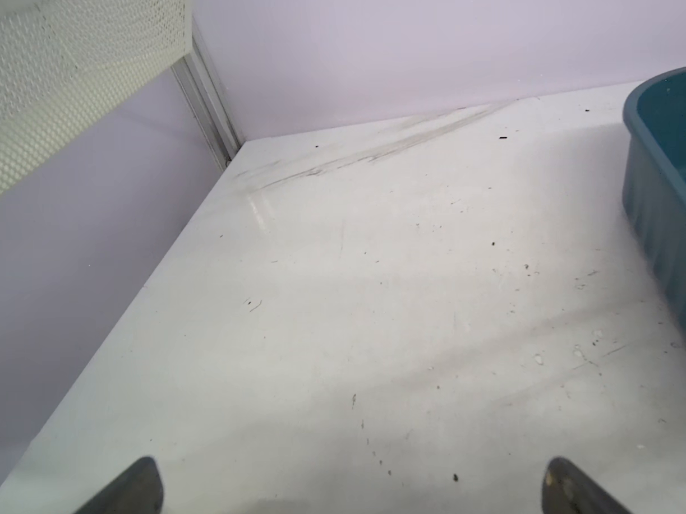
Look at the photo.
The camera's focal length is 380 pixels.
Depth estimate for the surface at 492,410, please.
6.9 inches.
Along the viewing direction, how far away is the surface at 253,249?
12.7 inches.
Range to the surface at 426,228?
10.9 inches.
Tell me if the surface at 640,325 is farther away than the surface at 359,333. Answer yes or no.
No.
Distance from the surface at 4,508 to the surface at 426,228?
11.9 inches.
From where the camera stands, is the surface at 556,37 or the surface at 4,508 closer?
The surface at 4,508.
